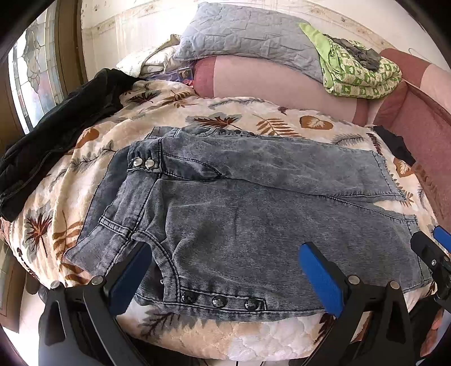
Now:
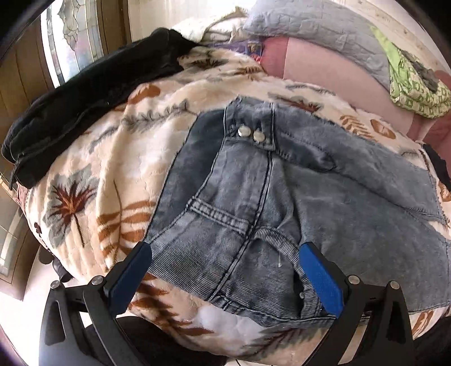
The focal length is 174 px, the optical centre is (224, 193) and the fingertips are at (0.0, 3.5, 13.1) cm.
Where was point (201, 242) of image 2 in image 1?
[101, 243]
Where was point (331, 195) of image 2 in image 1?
[213, 200]
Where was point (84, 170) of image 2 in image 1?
[46, 205]
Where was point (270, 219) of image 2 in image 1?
[143, 225]
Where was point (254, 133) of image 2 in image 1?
[146, 161]
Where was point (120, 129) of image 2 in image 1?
[67, 171]
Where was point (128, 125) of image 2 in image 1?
[73, 167]
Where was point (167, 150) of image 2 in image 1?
[92, 185]
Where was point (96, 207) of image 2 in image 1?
[52, 229]
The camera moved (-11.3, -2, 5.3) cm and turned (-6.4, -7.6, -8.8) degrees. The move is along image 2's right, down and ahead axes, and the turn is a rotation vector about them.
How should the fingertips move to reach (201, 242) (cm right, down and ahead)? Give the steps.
Same point in image 1: (101, 243)
Lens distortion: too large to triangulate
Depth by eye: about 13.4 cm
Right of the camera: about -1.9 cm
Down from the camera: about 3.9 cm
From the fingertips = (right, down, depth) - fingertips = (-1.9, 3.9, 13.4) - (0.0, 3.5, 13.1) = (-1.9, 0.4, 0.3) cm
Between the fingers? yes
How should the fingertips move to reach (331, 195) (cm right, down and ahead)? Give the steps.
Same point in image 1: (213, 200)
Lens distortion: too large to triangulate
Depth by eye: about 17.3 cm
Right of the camera: about 12.4 cm
Down from the camera: about 0.2 cm
From the fingertips = (right, down, depth) - fingertips = (12.4, 0.2, 17.3) - (0.0, 3.5, 13.1) = (12.4, -3.3, 4.2) cm
Between the fingers? no
